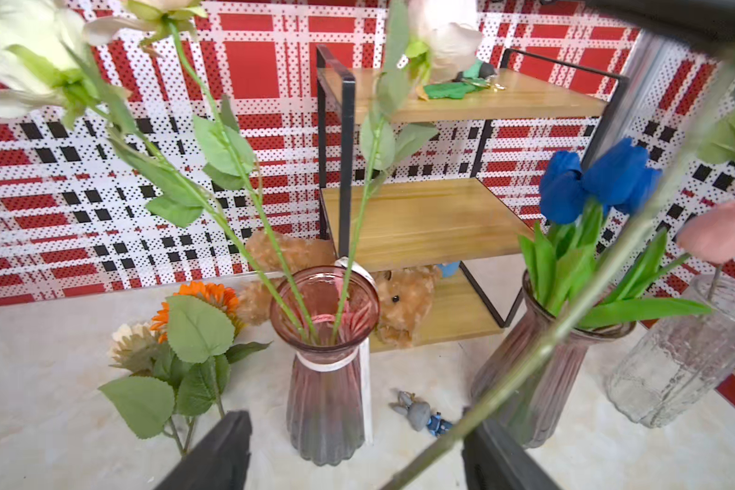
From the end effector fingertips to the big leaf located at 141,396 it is 0.421 metres.
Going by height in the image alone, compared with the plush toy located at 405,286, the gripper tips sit lower.
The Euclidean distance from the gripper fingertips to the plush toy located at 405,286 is 0.374 metres.
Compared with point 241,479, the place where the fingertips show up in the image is higher.
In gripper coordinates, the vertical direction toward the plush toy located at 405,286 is down.
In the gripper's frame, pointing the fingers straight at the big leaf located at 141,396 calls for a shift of 0.269 metres to the left and 0.245 metres down.
